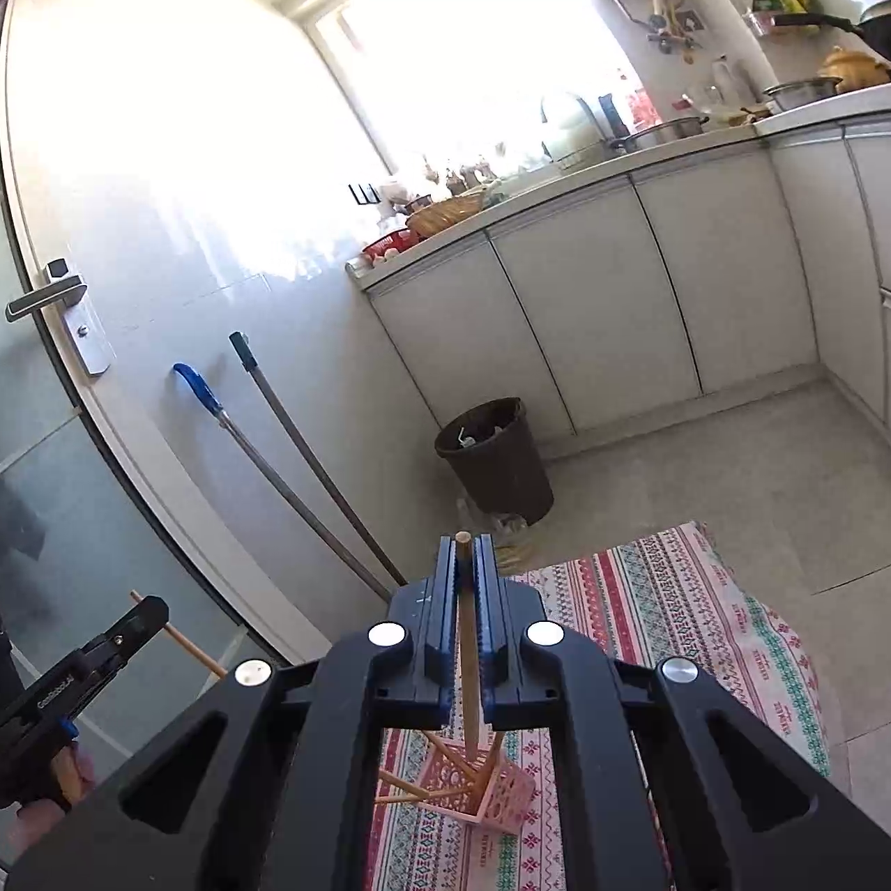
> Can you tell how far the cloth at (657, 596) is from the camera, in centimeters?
Its depth is about 47.7 centimeters.
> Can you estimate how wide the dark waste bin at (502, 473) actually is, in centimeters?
About 21.5 centimeters.
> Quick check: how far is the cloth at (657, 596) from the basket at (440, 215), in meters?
Around 1.115 meters, point to point.
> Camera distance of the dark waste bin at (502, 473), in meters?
The depth is 1.079 meters.
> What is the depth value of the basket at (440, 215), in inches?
About 44.1 inches.
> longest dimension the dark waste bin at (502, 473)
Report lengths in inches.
My estimate is 12.6 inches.
